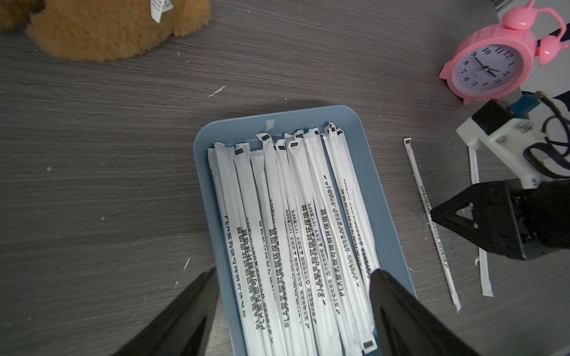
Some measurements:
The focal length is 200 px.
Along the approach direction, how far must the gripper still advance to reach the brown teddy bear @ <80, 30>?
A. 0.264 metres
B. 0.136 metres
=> B
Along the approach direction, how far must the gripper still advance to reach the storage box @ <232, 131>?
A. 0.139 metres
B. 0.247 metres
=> A
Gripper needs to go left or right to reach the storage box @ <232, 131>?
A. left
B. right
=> A
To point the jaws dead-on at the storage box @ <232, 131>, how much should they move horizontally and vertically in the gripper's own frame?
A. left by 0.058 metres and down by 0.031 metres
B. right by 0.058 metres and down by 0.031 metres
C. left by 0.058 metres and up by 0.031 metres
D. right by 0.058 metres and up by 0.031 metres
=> C
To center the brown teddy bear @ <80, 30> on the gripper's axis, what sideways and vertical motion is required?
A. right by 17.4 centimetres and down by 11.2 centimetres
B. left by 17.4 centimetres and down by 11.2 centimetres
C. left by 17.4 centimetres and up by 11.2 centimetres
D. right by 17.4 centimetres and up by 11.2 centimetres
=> C
